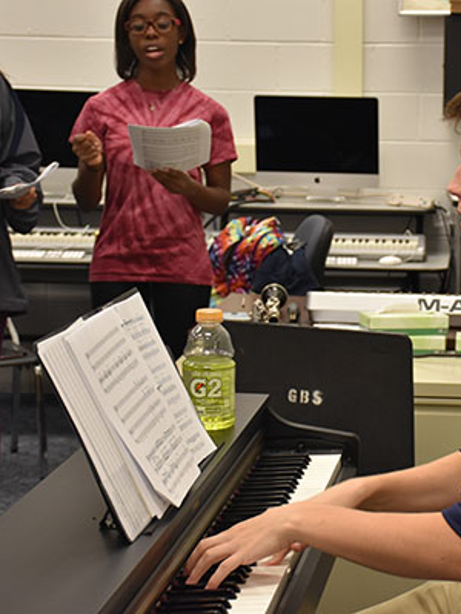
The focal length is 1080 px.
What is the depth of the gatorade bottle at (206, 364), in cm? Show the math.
Edges: (200, 309), (213, 433)
True span ≈ 21.5 cm
Span in the image = √((213 - 200)² + (433 - 309)²) = 125 px
Depth = focal length × true span / span in the image = 1080 × 21.5 / 125 = 185.8 cm
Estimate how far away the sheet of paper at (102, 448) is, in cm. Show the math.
Edges: (41, 341), (147, 526)
True span ≈ 27.0 cm
Span in the image = √((147 - 41)² + (526 - 341)²) = 213 px
Depth = focal length × true span / span in the image = 1080 × 27.0 / 213 = 136.9 cm
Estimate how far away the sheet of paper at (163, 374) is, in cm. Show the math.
Edges: (115, 299), (200, 466)
True span ≈ 27.6 cm
Span in the image = √((200 - 115)² + (466 - 299)²) = 187 px
Depth = focal length × true span / span in the image = 1080 × 27.6 / 187 = 159.4 cm
